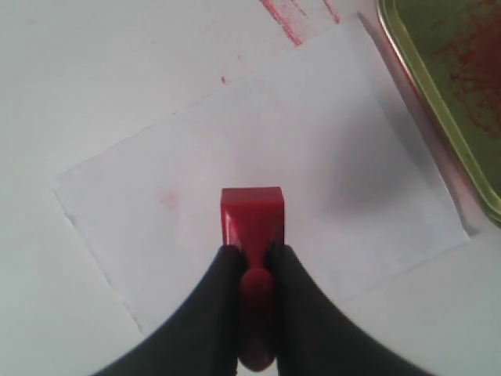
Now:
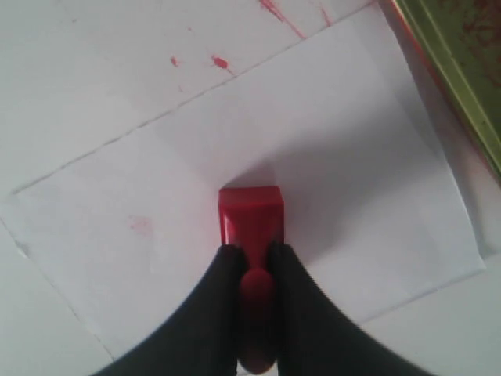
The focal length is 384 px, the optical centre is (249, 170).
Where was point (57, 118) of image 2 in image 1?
[123, 112]
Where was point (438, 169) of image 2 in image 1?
[428, 191]
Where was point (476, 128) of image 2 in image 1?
[460, 159]
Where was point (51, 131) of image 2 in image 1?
[116, 122]
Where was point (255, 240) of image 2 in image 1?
moved
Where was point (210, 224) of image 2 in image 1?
hidden
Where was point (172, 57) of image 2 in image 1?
[221, 75]
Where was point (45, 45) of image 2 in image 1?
[125, 55]
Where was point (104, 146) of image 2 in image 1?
[155, 139]
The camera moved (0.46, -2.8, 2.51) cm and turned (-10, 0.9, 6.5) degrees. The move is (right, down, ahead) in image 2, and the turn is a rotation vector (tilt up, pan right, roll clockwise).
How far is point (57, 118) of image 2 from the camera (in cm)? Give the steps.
Match in image 1: (123, 112)
Lens distortion: small
With the camera's turn undone = (123, 112) rotated by (10, -0.9, -6.5) degrees = (101, 56)
Shift in y = 56 - 118 = -62 px
Pixels from centre = 56 - 170 = -114 px
Depth = (focal length * move down - pixels from centre * move ahead) / shift = (384 * (-2.8) - (-114) * 2.51) / (-62) = (-1075.2 - (-286.14)) / (-62) = -789.06 / (-62) = 12.7 cm
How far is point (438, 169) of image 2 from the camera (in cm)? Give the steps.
Match in image 1: (428, 191)
Lens distortion: small
With the camera's turn undone = (428, 191) rotated by (10, -0.9, -6.5) degrees = (420, 104)
Shift in y = 104 - 169 = -65 px
Pixels from centre = 104 - 170 = -66 px
Depth = (focal length * move down - pixels from centre * move ahead) / shift = (384 * (-2.8) - (-66) * 2.51) / (-65) = (-1075.2 - (-165.66)) / (-65) = -909.54 / (-65) = 14.0 cm
